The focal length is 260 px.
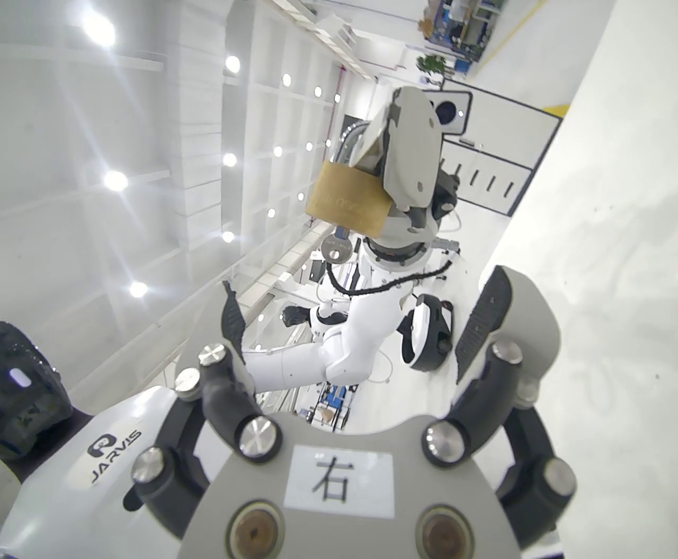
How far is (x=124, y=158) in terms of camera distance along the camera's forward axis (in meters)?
3.213

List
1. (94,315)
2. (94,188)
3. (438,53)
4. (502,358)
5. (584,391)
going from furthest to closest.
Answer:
1. (438,53)
2. (94,315)
3. (94,188)
4. (584,391)
5. (502,358)

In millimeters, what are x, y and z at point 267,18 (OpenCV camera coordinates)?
(-1487, -4787, 4608)

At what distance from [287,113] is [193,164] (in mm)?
3017

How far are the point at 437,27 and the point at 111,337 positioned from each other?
8680mm

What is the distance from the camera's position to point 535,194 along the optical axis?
0.461 meters

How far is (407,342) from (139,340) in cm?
464.6

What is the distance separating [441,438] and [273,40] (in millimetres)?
6952

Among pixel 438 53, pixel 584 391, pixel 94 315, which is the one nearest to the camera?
pixel 584 391

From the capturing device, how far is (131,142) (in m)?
3.249

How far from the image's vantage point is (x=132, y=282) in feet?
12.380

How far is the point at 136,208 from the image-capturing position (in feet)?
11.961

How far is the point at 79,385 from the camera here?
129.99 inches

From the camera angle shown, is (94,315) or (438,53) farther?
(438,53)

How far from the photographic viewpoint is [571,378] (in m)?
0.264

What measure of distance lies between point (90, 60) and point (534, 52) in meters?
4.821

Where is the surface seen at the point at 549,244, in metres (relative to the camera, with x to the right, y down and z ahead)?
(0.313, -0.032, 0.375)

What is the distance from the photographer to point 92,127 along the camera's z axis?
2705mm

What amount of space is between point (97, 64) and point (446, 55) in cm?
688.3

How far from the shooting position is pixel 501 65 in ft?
12.117

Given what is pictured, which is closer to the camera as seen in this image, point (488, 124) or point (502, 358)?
point (502, 358)

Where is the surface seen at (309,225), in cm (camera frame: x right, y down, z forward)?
(-112.9, -136.6, 869.8)
